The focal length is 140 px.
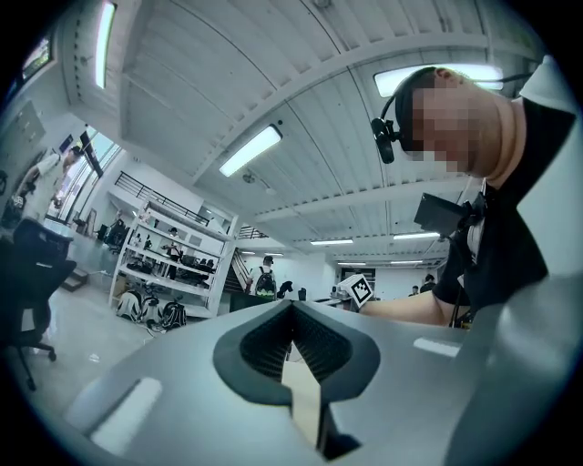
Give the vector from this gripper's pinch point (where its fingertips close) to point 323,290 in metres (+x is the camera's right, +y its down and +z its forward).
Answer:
(1.224, 2.088, 4.747)

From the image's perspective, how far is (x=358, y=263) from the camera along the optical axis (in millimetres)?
5018

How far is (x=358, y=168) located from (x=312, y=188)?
887 mm

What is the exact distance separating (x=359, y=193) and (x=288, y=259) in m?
4.439

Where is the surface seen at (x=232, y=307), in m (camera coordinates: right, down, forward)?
(-0.553, 0.701, 1.163)

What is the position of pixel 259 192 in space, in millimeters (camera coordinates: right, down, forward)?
(-682, -891, 2855)

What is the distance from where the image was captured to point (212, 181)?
2.696 meters

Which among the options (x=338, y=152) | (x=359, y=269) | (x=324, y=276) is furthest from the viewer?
(x=359, y=269)

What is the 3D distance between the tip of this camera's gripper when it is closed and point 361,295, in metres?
0.303

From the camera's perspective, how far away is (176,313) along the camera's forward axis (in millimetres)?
1573

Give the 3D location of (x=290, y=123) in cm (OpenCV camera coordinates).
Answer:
(-0.9, -131.6, 137.8)

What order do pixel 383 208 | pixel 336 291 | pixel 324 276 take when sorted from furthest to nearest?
pixel 324 276 → pixel 383 208 → pixel 336 291

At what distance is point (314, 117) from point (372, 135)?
700mm

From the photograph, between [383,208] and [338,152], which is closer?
[338,152]

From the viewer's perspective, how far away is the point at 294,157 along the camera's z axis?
6.135 ft

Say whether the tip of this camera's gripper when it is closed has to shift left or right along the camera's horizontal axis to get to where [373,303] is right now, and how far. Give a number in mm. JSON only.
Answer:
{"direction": "right", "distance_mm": 234}

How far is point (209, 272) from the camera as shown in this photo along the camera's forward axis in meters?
2.498

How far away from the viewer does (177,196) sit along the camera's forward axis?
20.039 feet

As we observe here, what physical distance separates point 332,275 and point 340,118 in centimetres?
523.4

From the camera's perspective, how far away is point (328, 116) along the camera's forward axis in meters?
1.224

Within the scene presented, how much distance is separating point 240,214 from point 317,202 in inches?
83.92

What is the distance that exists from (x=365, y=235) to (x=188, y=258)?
7289 mm

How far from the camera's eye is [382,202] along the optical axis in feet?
7.624

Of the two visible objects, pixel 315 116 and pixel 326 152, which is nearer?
pixel 315 116

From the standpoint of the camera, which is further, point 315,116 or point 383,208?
point 383,208

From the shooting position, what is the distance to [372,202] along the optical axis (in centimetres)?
214.3

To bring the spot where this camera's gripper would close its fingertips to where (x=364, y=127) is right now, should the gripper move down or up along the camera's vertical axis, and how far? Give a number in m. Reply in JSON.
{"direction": "up", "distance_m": 1.259}
